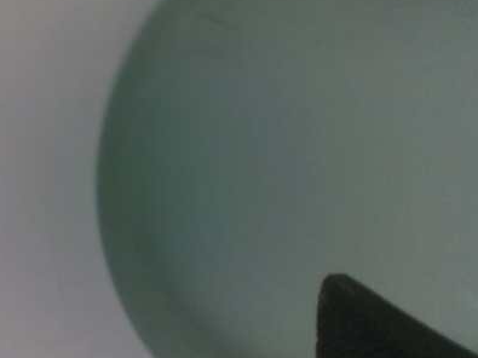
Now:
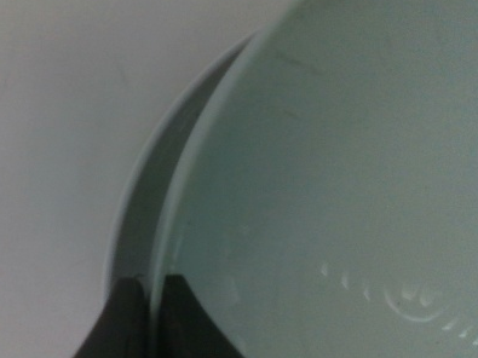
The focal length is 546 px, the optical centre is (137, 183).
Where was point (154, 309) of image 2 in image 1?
on the gripper
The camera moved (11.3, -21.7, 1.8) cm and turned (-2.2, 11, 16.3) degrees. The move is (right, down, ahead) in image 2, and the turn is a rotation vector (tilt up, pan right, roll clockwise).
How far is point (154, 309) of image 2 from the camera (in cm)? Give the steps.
In image 1: it moves with the camera, so can't triangulate
Estimated depth ≈ 11.3 cm
